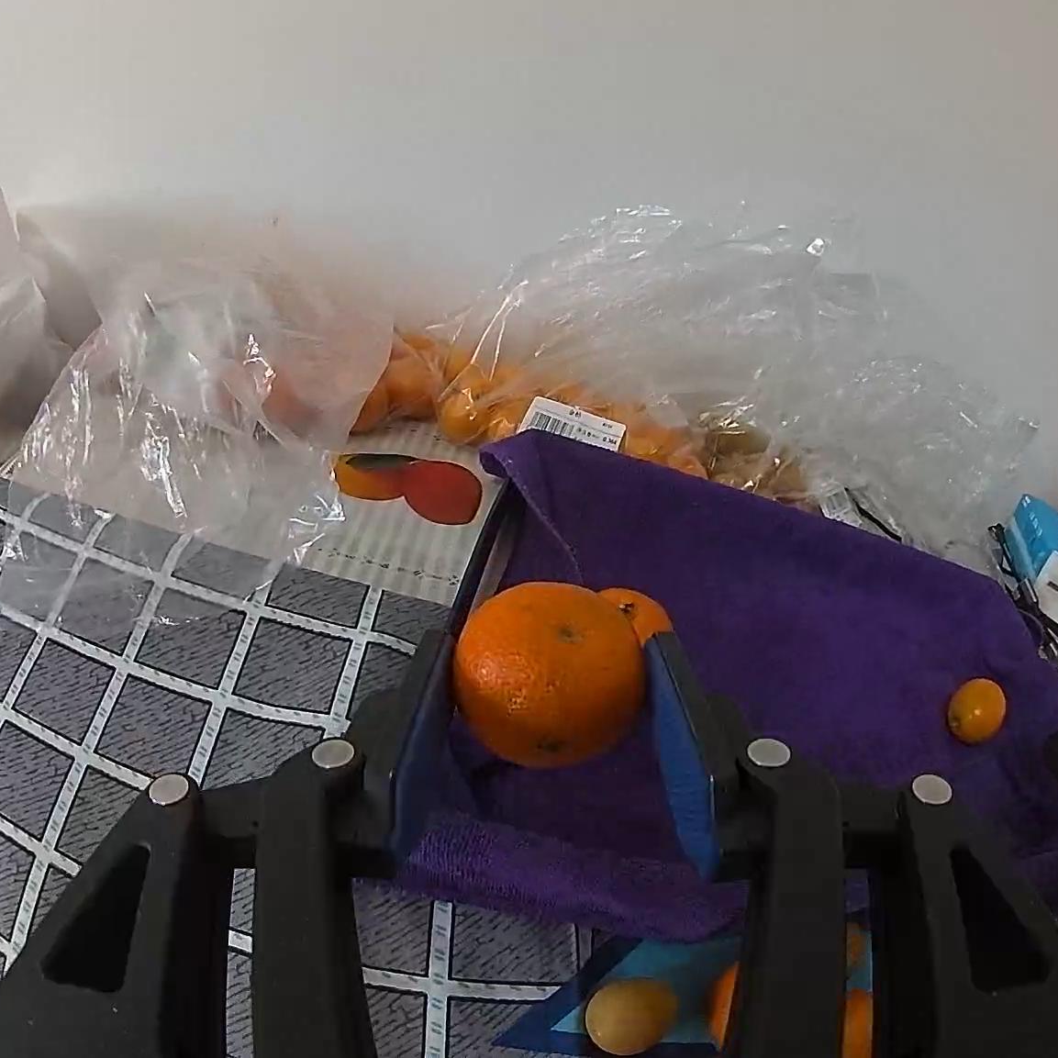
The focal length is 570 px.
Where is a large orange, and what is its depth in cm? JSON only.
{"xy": [550, 666], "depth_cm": 9.9}
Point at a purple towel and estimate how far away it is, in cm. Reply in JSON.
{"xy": [845, 637], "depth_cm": 26.2}
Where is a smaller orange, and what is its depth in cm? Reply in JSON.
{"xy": [978, 707], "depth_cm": 20.4}
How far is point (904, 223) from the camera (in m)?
0.333
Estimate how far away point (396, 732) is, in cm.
8.1
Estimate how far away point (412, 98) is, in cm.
30.1
